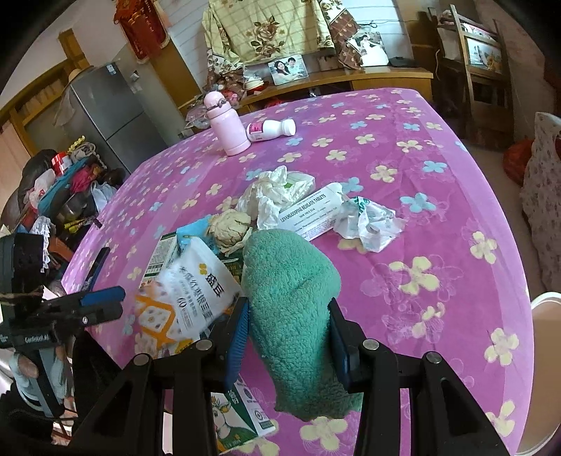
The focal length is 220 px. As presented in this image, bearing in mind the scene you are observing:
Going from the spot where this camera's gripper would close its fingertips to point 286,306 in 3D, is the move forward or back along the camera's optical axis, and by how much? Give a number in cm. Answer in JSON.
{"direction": "back", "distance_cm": 2.9}

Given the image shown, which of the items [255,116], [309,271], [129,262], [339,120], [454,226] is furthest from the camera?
[255,116]

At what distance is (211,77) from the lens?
1153 mm

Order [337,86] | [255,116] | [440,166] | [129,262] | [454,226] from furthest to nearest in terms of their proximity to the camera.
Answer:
1. [337,86]
2. [255,116]
3. [129,262]
4. [440,166]
5. [454,226]

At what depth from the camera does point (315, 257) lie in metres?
0.125

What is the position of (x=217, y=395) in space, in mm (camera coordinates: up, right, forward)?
(-113, -50, 133)

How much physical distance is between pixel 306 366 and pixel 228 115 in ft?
1.608

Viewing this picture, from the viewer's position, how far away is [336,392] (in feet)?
0.266

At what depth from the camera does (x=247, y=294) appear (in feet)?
0.377

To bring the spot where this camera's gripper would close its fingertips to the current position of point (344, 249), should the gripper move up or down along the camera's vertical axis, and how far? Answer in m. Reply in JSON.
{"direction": "up", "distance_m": 0.036}

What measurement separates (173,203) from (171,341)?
0.365 m

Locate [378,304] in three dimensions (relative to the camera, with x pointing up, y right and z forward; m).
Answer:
(-0.049, 0.084, 0.172)

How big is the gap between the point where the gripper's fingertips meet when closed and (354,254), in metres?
0.114

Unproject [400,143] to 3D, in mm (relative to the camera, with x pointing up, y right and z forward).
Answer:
(180, 200, 298)

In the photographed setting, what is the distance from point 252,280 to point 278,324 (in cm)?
3.2

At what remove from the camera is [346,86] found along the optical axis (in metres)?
1.054

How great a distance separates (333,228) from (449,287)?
0.135 metres

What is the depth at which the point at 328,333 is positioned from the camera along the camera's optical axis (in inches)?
3.74

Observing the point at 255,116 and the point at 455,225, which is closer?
the point at 455,225

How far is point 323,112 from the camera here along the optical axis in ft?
1.579

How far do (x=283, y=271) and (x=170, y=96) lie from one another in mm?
2294

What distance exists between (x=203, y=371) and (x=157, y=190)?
648 mm

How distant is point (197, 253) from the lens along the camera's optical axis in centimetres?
20.9

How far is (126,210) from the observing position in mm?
608

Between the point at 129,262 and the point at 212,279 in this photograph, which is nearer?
the point at 212,279

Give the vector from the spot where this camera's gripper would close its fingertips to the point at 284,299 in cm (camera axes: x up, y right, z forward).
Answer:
(1.2, 0.0, -2.6)

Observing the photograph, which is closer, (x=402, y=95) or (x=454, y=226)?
(x=454, y=226)
